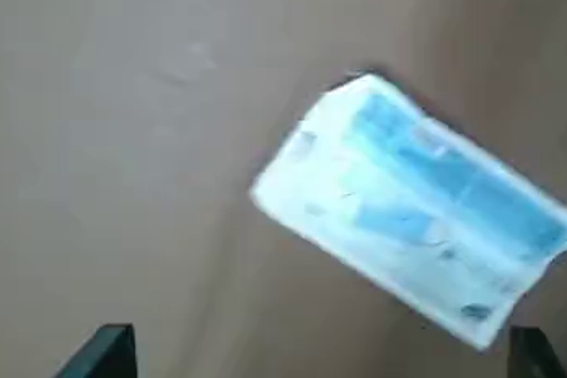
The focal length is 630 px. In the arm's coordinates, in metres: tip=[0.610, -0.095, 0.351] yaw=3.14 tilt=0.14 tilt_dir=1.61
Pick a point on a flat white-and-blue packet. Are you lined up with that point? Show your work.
Flat white-and-blue packet: at (419, 209)
Where the gripper would land: (353, 80)
Error right in the image ≈ 0.052 m
Error up in the image ≈ -0.105 m
Image right, in the arm's axes = (cos(yaw), sin(yaw)) = (cos(3.14), sin(3.14)) = (-1.000, 0.002)
Image up, in the arm's axes = (-sin(yaw), cos(yaw)) = (-0.002, -1.000)
Move = error right × image right + error up × image up = 0.052 × (-1.000, 0.002) + (-0.105) × (-0.002, -1.000) = (-0.052, 0.105) m
Target = tip + move = (0.610, -0.095) + (-0.052, 0.105) = (0.558, 0.010) m
Length of the move = √((-0.052)² + 0.105²) = 0.117 m
Lined up (within 0.02 m)? 0.117 ≥ 0.02, so no
